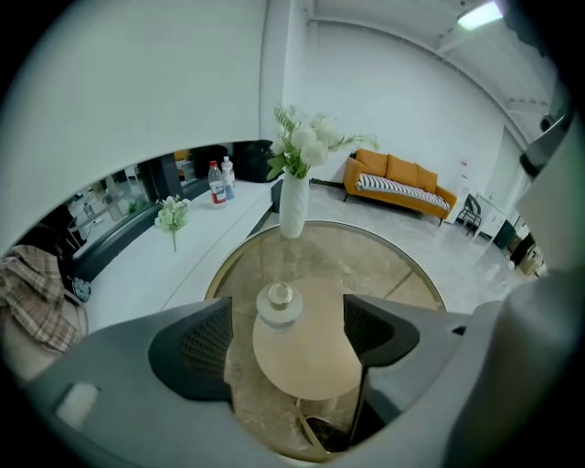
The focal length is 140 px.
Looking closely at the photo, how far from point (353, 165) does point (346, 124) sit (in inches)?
29.24

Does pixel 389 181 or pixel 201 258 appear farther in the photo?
pixel 389 181

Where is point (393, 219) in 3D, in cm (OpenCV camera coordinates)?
(133.1, -16.7, 155.2)

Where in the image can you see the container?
[279, 306]

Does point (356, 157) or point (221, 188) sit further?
point (356, 157)

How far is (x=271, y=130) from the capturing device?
1.081 m

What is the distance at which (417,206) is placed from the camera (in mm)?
1485

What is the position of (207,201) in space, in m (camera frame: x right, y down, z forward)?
(-0.480, -0.179, 0.713)

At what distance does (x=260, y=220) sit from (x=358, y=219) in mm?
1082

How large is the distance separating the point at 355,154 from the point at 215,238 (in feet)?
7.407

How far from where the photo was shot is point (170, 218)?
47.0 cm

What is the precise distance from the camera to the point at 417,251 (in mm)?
1095

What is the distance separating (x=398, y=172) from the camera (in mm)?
1642

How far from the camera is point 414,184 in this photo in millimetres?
1628

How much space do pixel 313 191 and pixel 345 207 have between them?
0.606 m

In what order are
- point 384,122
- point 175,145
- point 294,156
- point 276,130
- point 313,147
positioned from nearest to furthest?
1. point 313,147
2. point 294,156
3. point 175,145
4. point 276,130
5. point 384,122

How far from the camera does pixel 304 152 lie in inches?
7.32

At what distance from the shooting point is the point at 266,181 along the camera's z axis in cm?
101.2
